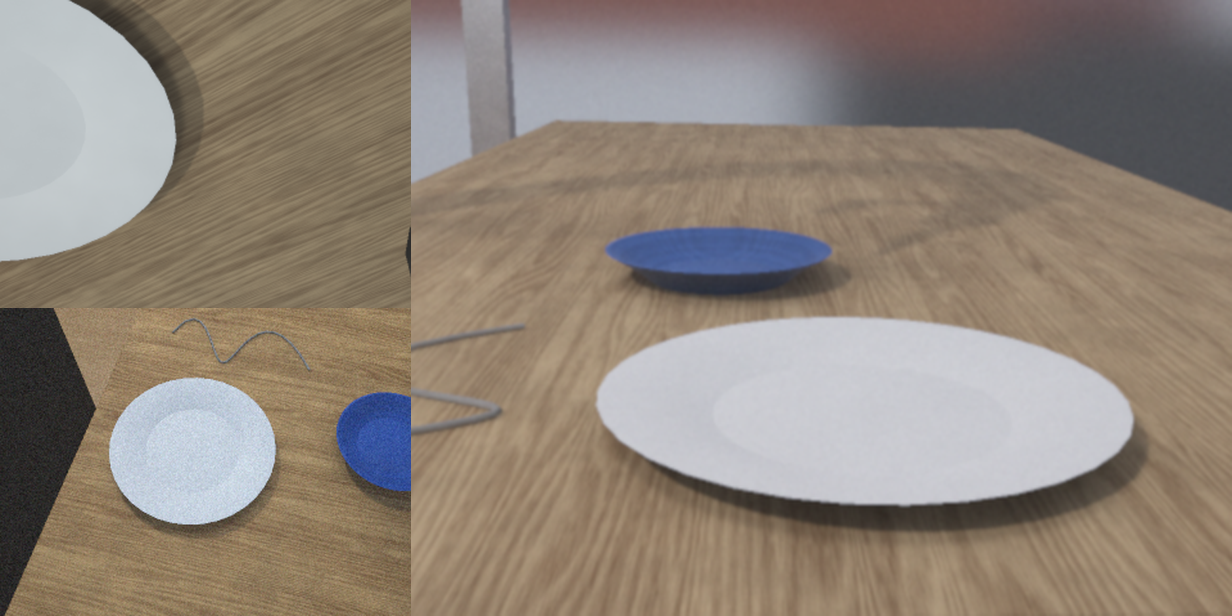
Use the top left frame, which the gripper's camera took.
Quick one: pixel (115, 186) or pixel (6, 282), which is farther out from the camera?
pixel (6, 282)
Using depth, how far is pixel (115, 186) from pixel (189, 77), in cm? Number only.
9.2
Estimate the camera's range to pixel (176, 176). In cm, please. Number only.
48.3
How much further away from here is pixel (212, 176) than pixel (189, 77), in cm? Number only.
6.7
